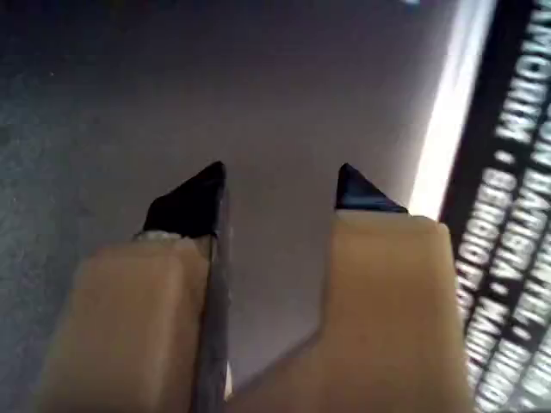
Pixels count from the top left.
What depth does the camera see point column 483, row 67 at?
Close to 49.5 centimetres.
